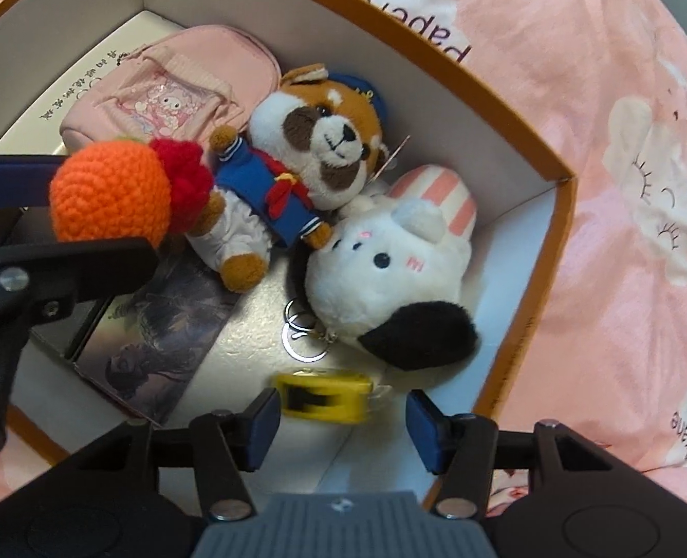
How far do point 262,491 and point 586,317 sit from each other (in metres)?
0.238

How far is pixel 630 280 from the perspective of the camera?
0.787 ft

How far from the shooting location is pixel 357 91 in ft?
0.616

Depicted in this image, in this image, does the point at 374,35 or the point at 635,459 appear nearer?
the point at 374,35

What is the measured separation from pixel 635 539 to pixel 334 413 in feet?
0.429

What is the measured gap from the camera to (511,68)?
0.235m

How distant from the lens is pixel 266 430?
0.108m

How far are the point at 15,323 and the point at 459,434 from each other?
0.110m

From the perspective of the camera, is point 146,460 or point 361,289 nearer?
point 146,460

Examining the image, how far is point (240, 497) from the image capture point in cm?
5.8

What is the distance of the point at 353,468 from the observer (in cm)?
18.2

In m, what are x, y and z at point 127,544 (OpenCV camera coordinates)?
(-0.033, 0.039, 0.041)

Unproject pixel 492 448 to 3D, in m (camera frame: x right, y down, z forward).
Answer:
(0.034, 0.038, 0.077)

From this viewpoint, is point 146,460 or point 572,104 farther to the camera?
point 572,104

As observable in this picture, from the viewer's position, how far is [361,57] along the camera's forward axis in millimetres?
175

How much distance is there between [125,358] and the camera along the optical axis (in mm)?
170

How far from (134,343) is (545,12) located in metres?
0.367
